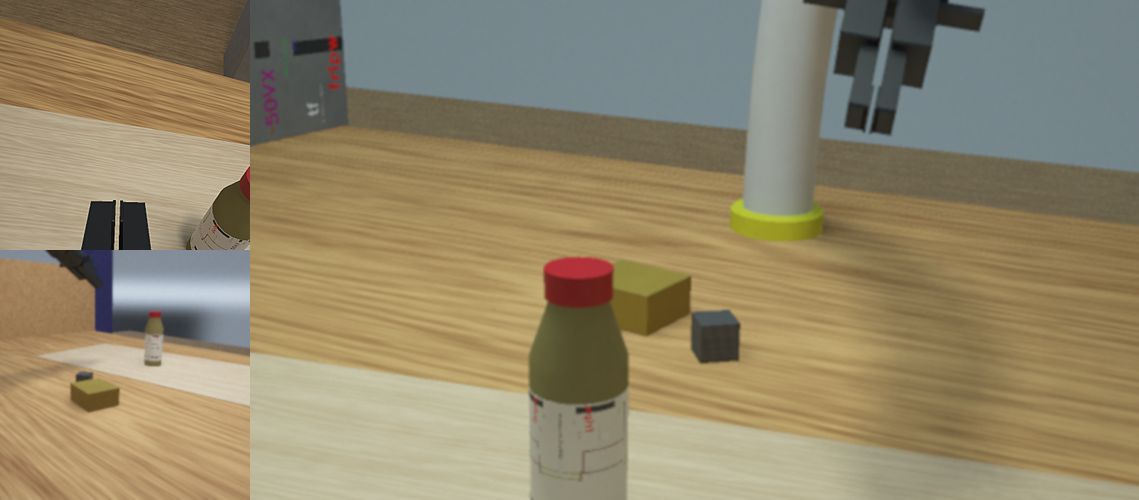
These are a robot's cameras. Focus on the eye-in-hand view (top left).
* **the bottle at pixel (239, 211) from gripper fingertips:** 14.7 cm.
